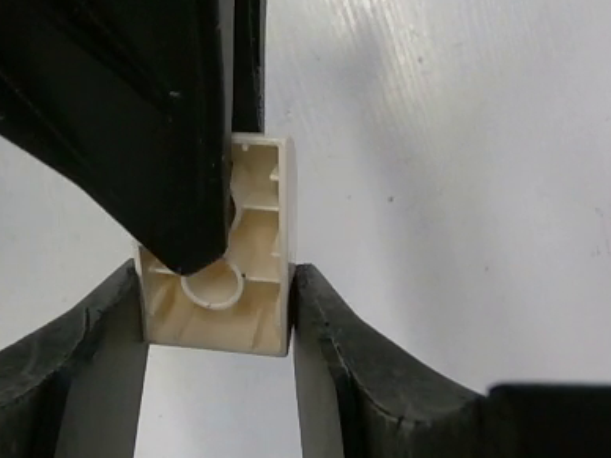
1. Let me know the depth of the surface at [556, 140].
[A] 13.6 inches [B] 7.0 inches [C] 26.3 inches [D] 50.9 inches
A
2. Estimate depth: the surface at [468, 153].
[A] 13.7 inches [B] 23.6 inches
A
3. How far is the surface at [468, 153] to the surface at [65, 409]?
[A] 11.9 inches [B] 8.1 inches
A
4. What's the distance to the surface at [369, 280] from the camera position?
[A] 46.6 inches [B] 7.7 inches [C] 25.6 inches [D] 14.1 inches
D
5. what is distance of the surface at [334, 82] to the camera
[A] 13.7 inches [B] 7.2 inches [C] 25.8 inches [D] 48.7 inches
A
6. From this vantage point, how far off is the surface at [65, 409]?
[A] 3.1 inches [B] 0.9 inches [C] 1.6 inches
A
